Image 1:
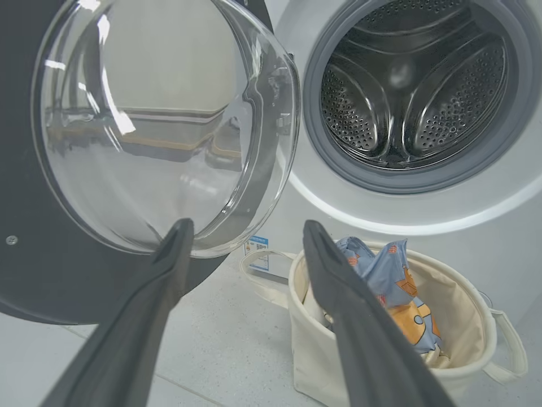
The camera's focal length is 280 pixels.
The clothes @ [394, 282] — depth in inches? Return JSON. {"result_in": 17.8}
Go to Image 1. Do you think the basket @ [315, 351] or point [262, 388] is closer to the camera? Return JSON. {"result": "basket @ [315, 351]"}
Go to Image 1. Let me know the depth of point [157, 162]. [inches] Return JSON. {"result_in": 10.7}
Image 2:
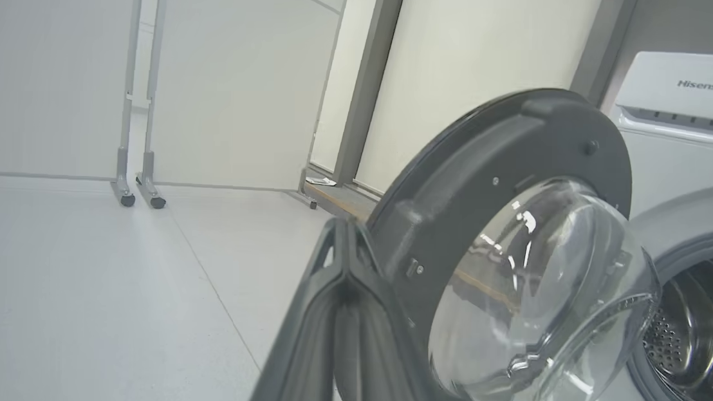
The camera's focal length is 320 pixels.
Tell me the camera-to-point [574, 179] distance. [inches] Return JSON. {"result_in": 12.0}
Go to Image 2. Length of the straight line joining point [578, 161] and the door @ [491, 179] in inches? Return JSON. {"result_in": 4.7}
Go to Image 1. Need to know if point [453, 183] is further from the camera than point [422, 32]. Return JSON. {"result": false}
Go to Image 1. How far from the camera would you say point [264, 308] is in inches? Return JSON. {"result_in": 27.3}
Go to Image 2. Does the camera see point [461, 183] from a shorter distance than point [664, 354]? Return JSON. {"result": true}
